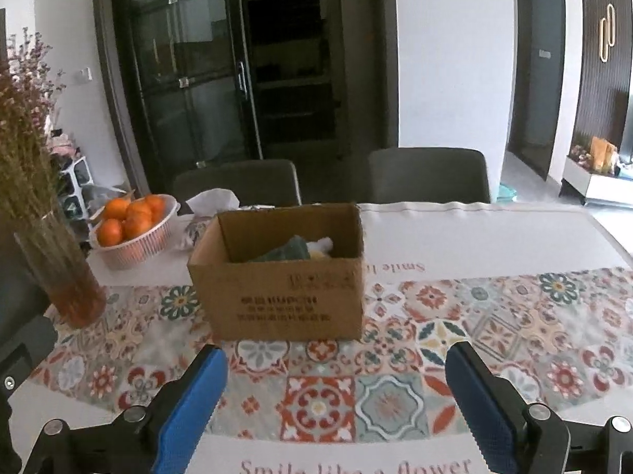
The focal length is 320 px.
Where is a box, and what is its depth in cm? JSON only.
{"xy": [276, 299], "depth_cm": 41.4}
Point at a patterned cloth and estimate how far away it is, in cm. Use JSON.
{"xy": [571, 337], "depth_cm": 41.8}
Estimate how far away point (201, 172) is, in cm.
80.0
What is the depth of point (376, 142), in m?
1.702
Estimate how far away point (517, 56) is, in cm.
265.4
